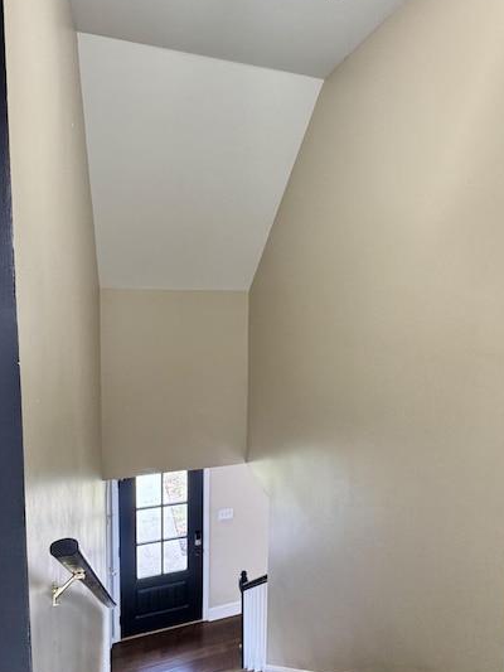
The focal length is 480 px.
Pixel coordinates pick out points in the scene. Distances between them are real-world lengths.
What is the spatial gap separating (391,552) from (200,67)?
2.15 metres

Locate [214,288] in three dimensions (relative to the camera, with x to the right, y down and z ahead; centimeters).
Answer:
(-26, -36, 347)

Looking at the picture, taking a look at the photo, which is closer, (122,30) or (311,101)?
(122,30)

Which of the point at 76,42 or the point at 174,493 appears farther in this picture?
the point at 174,493

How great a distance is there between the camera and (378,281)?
180 cm

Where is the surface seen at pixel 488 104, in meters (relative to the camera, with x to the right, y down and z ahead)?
(0.65, -0.64, 1.25)

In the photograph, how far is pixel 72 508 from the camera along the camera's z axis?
1.72m

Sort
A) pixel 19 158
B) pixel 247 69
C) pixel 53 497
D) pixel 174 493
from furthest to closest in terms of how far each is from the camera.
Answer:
pixel 174 493
pixel 247 69
pixel 53 497
pixel 19 158

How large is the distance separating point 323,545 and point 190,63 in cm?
234

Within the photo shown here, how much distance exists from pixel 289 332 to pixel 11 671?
2.08 meters

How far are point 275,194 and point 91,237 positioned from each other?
3.46 feet

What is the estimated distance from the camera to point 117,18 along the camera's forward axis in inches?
70.1

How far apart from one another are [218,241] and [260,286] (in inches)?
18.5

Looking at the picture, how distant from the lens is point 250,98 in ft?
7.35

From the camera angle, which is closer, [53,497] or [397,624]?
[53,497]

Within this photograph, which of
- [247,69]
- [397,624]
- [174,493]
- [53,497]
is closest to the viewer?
[53,497]

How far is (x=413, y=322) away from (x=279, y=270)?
1.41m

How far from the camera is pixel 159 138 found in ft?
7.62

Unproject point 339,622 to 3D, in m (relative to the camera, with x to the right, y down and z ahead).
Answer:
(0.42, 1.33, 2.26)

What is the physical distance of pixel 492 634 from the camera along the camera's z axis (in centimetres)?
133

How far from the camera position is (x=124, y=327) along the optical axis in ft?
11.0

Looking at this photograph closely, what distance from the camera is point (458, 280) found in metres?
1.40

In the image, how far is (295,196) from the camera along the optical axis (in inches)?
102
